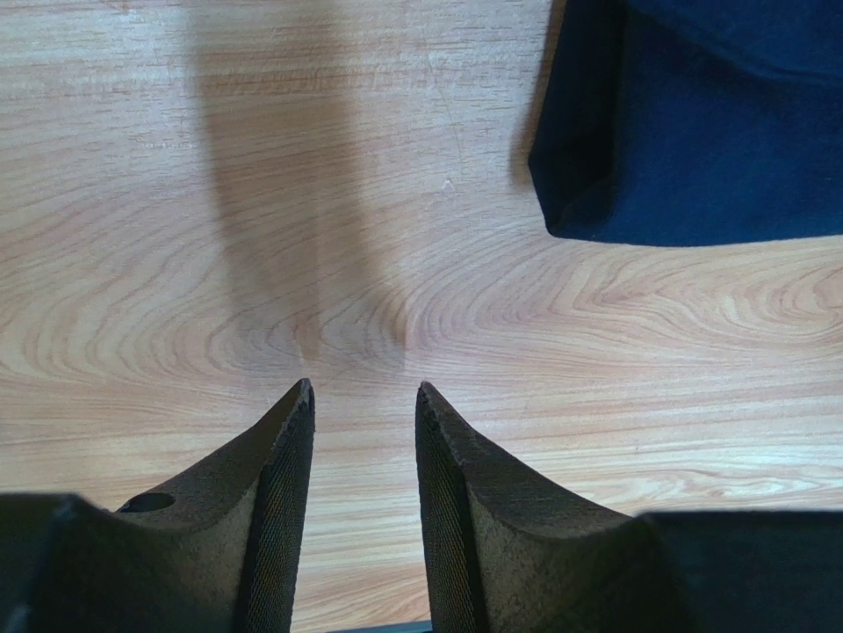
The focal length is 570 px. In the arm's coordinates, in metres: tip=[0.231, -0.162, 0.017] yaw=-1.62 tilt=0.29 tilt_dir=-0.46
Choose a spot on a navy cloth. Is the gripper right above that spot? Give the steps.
Navy cloth: at (731, 124)
Spot straight below the gripper: (358, 367)
Gap right in the picture ≈ 0.073 m
Gap up in the picture ≈ 0.070 m
Picture right, in the arm's axes = (cos(yaw), sin(yaw)) = (cos(-1.62), sin(-1.62)) = (-0.049, -0.999)
Picture up, in the arm's axes = (-sin(yaw), cos(yaw)) = (0.999, -0.049)
Move = gap right * picture right + gap up * picture up = 0.073 * (-0.049, -0.999) + 0.070 * (0.999, -0.049) = (0.066, -0.076) m
Target = tip + move = (0.231, -0.162) + (0.066, -0.076) = (0.297, -0.238) m
Distance to move = sqrt(0.066^2 + (-0.076)^2) = 0.101 m
Lined up (within 0.02 m)? 0.101 >= 0.02, so no
